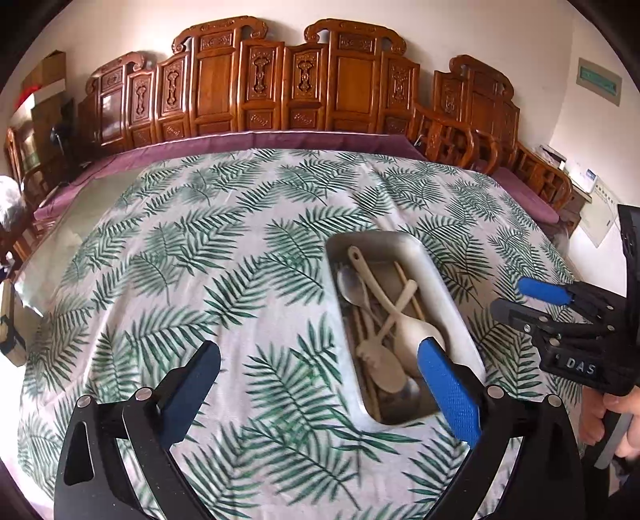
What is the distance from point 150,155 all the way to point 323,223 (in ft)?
3.494

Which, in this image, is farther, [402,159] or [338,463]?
[402,159]

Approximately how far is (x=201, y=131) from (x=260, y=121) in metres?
0.322

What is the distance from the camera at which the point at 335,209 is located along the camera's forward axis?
40.5 centimetres

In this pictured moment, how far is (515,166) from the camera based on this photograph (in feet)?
3.697

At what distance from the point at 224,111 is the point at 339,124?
0.589 metres

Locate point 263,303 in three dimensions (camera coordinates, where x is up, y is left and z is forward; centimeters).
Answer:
(-3.5, 6.3, 27.1)

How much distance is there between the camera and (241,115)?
998mm

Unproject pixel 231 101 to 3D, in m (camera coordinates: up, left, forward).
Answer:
(0.849, 0.441, 0.951)

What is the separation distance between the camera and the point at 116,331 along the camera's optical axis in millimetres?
219

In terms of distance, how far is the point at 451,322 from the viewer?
0.732 ft

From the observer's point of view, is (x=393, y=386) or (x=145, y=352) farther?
(x=145, y=352)

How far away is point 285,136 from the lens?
3.195 ft

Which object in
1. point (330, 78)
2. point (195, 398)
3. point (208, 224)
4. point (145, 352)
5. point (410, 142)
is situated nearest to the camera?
point (195, 398)

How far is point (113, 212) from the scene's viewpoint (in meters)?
0.377

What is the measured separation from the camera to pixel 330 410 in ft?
0.652

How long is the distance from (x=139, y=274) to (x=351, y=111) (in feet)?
3.880

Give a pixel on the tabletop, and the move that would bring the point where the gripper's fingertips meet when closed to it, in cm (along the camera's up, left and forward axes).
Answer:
[223, 280], offset (2.5, 11.7, 15.6)
